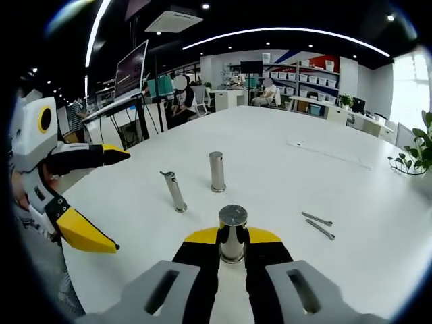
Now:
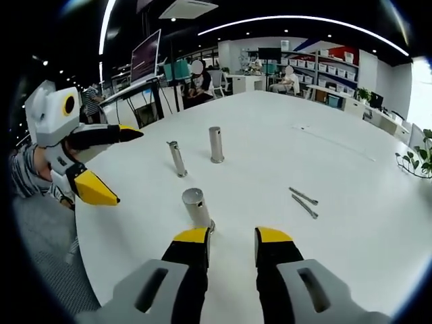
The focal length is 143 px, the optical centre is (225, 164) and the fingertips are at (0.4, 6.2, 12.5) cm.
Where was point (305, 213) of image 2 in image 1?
[322, 236]
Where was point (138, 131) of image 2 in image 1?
[124, 152]
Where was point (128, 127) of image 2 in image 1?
[112, 147]
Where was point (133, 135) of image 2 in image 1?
[118, 157]
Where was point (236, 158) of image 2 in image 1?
[238, 184]
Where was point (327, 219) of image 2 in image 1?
[343, 239]
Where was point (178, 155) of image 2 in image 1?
[176, 188]
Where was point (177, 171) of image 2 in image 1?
[175, 204]
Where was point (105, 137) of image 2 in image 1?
[87, 160]
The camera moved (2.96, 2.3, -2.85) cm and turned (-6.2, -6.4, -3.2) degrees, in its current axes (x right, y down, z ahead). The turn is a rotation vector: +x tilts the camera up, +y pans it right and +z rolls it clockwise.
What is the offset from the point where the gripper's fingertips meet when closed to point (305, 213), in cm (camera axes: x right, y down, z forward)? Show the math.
In image 1: (322, 236)
Lens distortion: too large to triangulate
Depth by eye ~ 16.5 cm
Right of the camera ~ 10.9 cm
Down from the camera ~ 6.6 cm
Offset = (right, down, depth) - fingertips = (10.9, 6.6, 16.5) - (0.4, 6.2, 12.5) = (10.5, 0.4, 4.0) cm
Between the fingers? no
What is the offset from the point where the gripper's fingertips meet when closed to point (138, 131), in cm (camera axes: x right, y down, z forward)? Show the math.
In image 1: (124, 152)
Lens distortion: too large to triangulate
Depth by eye ~ 20.3 cm
Right of the camera ~ -14.4 cm
Down from the camera ~ -5.5 cm
Offset = (right, down, depth) - fingertips = (-14.4, -5.5, 20.3) - (0.4, 6.2, 12.5) = (-14.8, -11.7, 7.8) cm
Between the fingers? no
